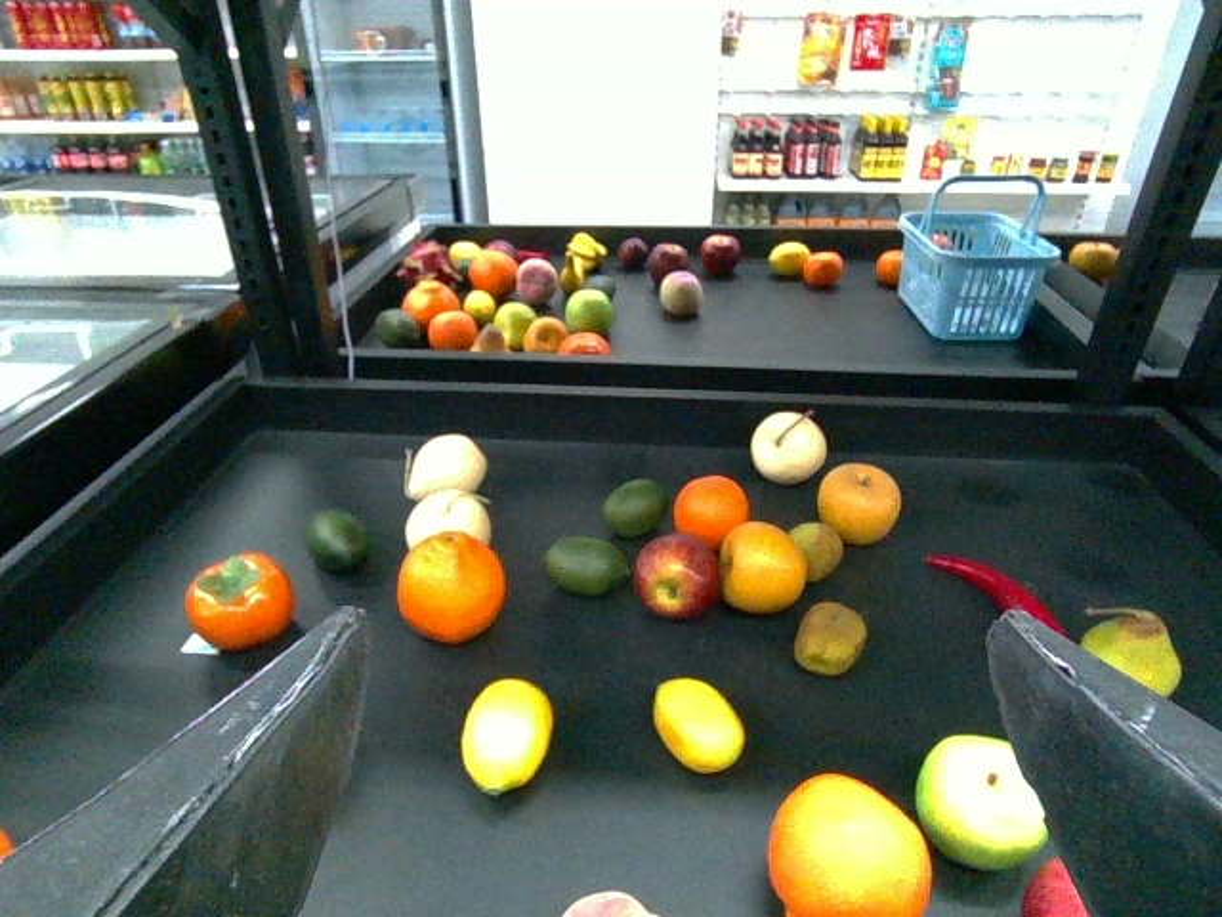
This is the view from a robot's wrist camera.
### Does the pale fruit at (787, 440) come in wider than 0.045 m?
A. Yes
B. No
A

### Which vertical direction in the frame gets the large orange at (846, 851) over to the big orange at (711, 505)?
A. down
B. up
B

### If the pale fruit at (787, 440) stays put, does the large orange at (846, 851) need a nudge closer to the camera or farther from the camera to meet it?
A. farther
B. closer
A

### If the robot picked up the pale fruit at (787, 440) and carried it over to the large orange at (846, 851), would it move up or down in the image?
A. down
B. up
A

### i need to know: does the big orange at (711, 505) go farther from the camera or closer to the camera when it's moved to the large orange at (846, 851)?
A. farther
B. closer
B

